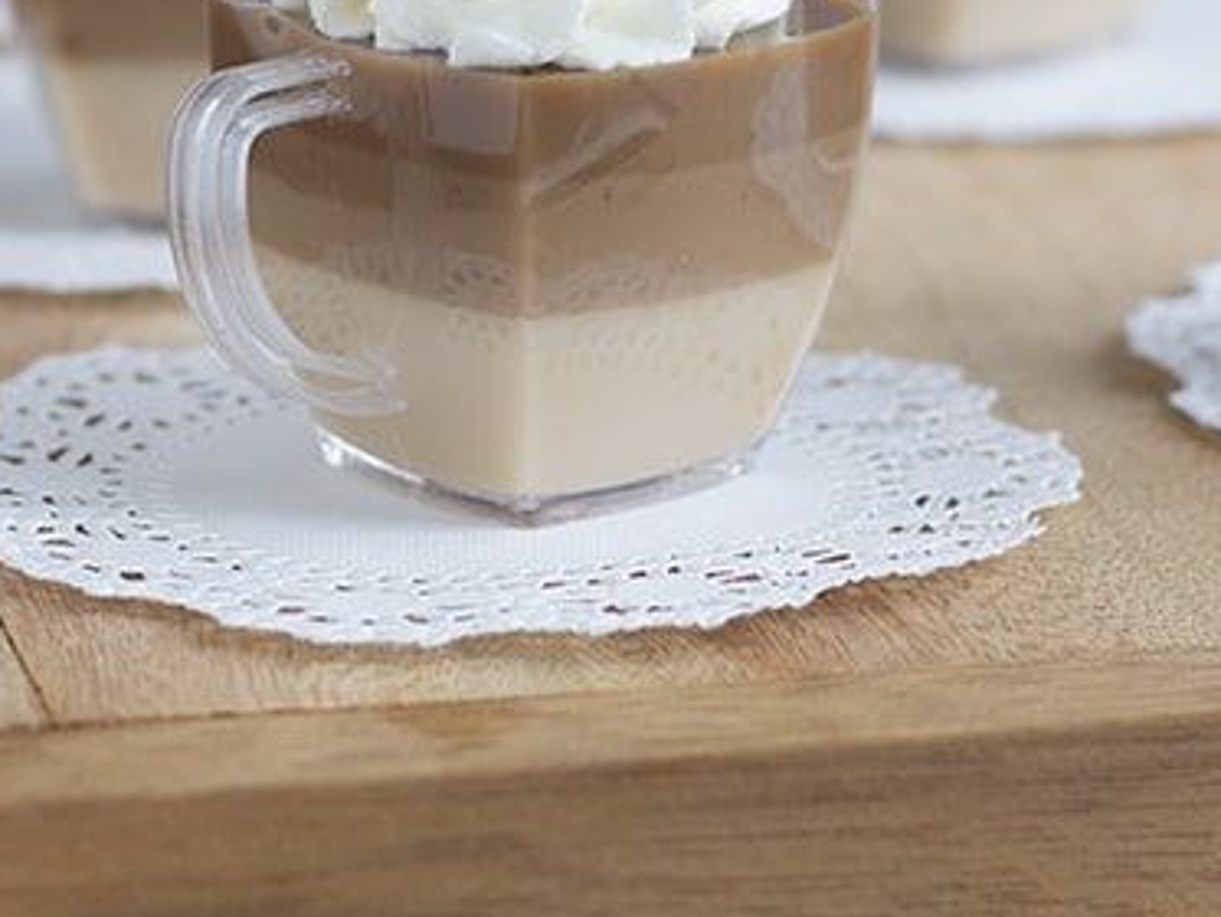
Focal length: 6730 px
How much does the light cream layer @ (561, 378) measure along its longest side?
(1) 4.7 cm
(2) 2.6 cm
1
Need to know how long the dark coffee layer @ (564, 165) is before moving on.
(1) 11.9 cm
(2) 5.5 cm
2
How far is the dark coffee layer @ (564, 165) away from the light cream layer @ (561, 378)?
2.2 cm
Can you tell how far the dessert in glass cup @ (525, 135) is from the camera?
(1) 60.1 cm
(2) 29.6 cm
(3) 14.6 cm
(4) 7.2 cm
1
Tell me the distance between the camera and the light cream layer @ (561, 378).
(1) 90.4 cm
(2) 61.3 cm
2
